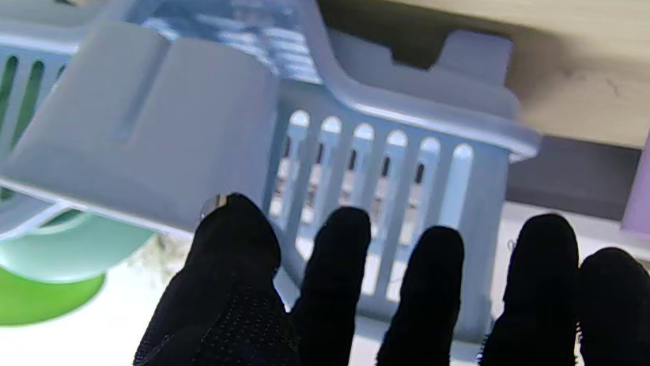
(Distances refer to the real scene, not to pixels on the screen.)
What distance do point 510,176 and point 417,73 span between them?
0.369 m

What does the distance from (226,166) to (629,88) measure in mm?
283

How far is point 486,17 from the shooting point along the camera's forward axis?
245 mm

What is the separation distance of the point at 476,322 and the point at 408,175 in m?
0.094

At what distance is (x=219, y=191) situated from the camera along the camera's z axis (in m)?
0.213

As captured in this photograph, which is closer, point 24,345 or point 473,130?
point 473,130

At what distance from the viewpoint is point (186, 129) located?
0.221 m

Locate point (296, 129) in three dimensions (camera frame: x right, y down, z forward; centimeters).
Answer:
(-1.7, -3.3, 27.4)

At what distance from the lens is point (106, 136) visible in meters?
0.220

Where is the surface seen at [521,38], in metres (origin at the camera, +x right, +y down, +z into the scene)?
(0.121, -0.089, 0.261)

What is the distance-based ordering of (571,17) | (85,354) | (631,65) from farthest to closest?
(85,354) → (631,65) → (571,17)

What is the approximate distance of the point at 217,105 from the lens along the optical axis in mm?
226

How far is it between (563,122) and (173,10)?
1.212 ft

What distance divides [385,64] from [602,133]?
1.049 ft

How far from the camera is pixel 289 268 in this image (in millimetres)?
257

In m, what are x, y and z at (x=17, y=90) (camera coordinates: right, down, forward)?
(-0.203, -0.061, 0.314)

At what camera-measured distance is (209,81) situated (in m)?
0.230

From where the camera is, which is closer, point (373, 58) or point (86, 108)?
point (86, 108)

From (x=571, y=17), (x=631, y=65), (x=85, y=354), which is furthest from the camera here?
(x=85, y=354)

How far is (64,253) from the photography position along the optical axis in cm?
30.9

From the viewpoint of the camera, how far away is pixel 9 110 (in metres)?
0.315

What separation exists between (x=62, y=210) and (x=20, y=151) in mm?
86

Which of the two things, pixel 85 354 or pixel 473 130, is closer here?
pixel 473 130
